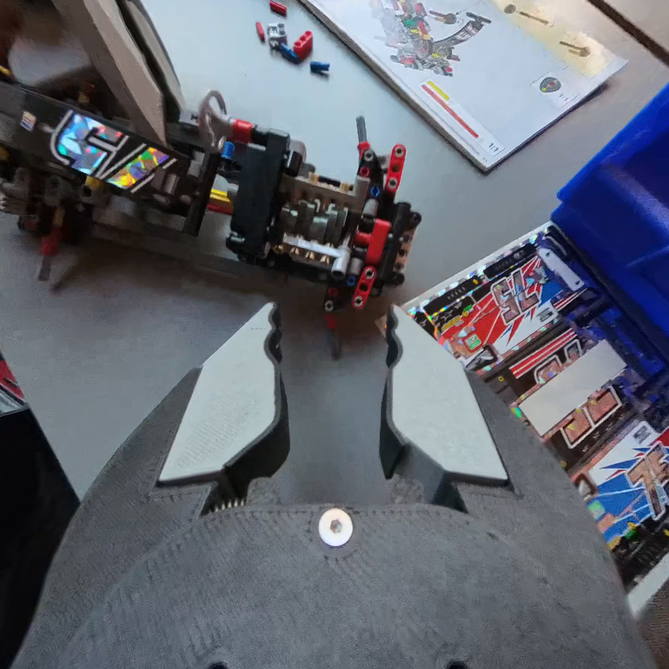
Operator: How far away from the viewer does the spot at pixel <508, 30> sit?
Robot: From where the picture was taken, the spot at pixel <508, 30> is about 25.8 cm away.
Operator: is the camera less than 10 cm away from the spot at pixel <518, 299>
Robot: Nope
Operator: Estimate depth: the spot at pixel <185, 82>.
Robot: The z-distance from the camera to the spot at pixel <185, 82> is 21.3 cm.
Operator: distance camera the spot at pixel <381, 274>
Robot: The estimated depth of the spot at pixel <381, 274> from the camera is 14.2 cm.
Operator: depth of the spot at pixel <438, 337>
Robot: The spot at pixel <438, 337> is at a depth of 17.8 cm.
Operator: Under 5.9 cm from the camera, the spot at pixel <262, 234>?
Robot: Nope
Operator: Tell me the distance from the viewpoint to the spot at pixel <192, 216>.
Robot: The spot at pixel <192, 216> sits 14.9 cm from the camera.
